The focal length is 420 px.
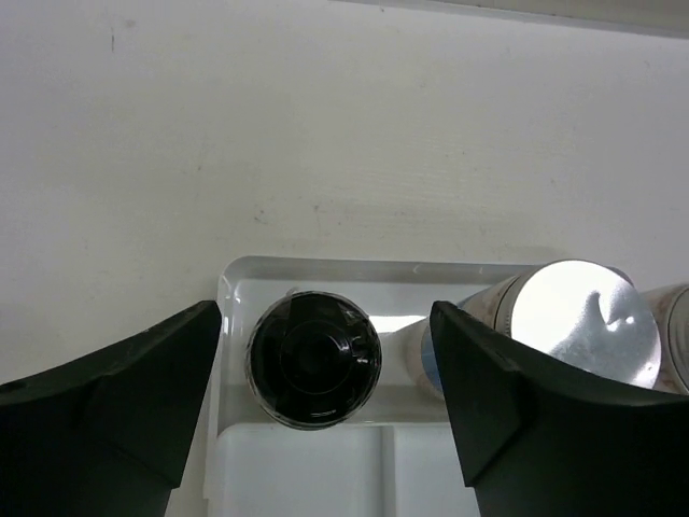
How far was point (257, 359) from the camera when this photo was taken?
173mm

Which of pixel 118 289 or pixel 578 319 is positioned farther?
pixel 118 289

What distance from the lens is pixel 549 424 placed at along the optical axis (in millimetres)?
68

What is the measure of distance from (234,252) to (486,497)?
237 millimetres

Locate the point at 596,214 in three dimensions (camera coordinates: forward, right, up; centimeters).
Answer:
(33.5, 21.0, 4.0)

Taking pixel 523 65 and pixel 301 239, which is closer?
pixel 301 239

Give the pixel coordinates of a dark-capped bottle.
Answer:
(313, 361)

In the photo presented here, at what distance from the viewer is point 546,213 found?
0.331m

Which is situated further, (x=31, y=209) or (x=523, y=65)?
(x=523, y=65)

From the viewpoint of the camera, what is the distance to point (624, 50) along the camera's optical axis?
0.385 metres

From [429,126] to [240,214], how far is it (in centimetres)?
16.8

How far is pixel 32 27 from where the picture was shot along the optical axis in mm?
332

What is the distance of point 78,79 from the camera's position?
323 millimetres

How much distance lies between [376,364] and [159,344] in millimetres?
101

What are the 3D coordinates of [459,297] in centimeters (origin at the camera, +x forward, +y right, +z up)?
(30.3, 8.9, -2.4)

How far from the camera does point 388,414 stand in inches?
10.86

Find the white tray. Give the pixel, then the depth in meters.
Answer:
(312, 479), 0.261 meters

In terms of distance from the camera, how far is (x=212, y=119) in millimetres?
324

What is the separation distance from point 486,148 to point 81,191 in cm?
31.2
